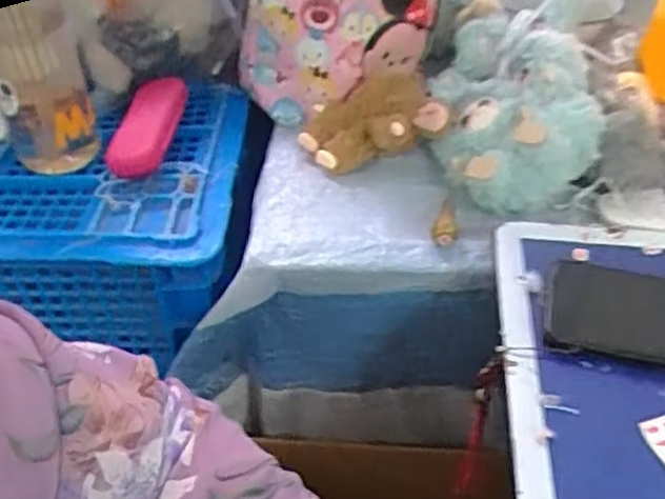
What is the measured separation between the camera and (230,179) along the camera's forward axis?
660 mm

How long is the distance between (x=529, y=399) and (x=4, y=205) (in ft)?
1.523

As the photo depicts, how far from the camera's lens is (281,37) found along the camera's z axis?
64.1 centimetres

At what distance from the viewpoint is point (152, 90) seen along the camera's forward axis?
67.2 cm

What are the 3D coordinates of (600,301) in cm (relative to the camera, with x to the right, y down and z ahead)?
(18.4, 3.6, 48.6)

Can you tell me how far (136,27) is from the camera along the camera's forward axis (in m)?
0.691

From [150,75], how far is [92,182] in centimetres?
14.5

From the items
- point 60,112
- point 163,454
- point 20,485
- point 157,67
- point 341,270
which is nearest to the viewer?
point 20,485

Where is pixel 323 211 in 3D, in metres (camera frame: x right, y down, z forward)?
(-0.007, -0.032, 0.586)

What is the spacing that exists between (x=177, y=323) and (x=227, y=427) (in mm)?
262

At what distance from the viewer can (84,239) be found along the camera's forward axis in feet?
1.880

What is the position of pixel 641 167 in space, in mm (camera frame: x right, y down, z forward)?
(268, -71, 612)

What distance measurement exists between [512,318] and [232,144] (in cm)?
34.1

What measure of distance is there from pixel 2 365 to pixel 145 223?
31.1cm

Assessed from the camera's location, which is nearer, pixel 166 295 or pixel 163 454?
pixel 163 454

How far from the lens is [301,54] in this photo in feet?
2.123

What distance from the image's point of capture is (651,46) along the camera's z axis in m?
0.637

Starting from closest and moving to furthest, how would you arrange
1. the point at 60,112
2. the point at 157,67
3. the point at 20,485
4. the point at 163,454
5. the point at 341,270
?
1. the point at 20,485
2. the point at 163,454
3. the point at 341,270
4. the point at 60,112
5. the point at 157,67

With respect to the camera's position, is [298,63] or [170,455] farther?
[298,63]

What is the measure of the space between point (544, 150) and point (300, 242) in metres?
0.209

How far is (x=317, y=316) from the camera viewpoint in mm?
587

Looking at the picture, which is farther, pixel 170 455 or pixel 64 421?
pixel 170 455

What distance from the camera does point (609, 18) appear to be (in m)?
0.739
